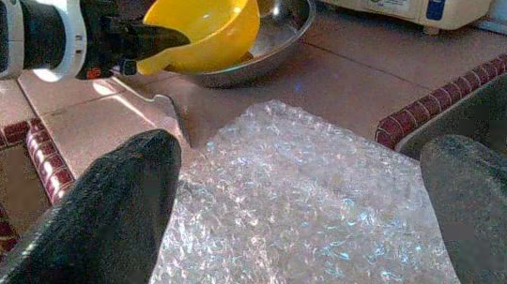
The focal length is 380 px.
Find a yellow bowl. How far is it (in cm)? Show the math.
Position in the image: (209, 14)
Endpoints: (145, 18), (258, 14)
Size in the image = √((258 − 145)² + (18 − 14)²) = 113 px
Actual size ≈ 10.7 cm
Distance = focal length × actual size / size in the image = 380 × 10.7 / 113 = 36.0 cm
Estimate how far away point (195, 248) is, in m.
0.17
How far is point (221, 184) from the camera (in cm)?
19.5
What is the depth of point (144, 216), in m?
0.07
